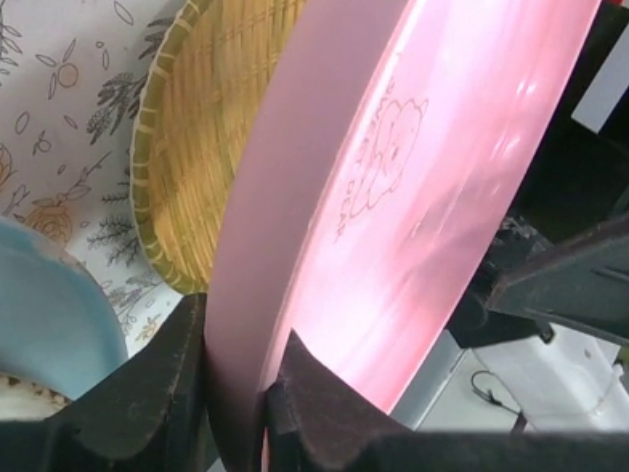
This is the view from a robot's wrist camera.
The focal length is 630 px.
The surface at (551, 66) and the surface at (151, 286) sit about 0.204 m from each other.
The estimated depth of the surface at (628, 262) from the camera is 0.226 m.
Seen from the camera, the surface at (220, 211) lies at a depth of 0.323 m.
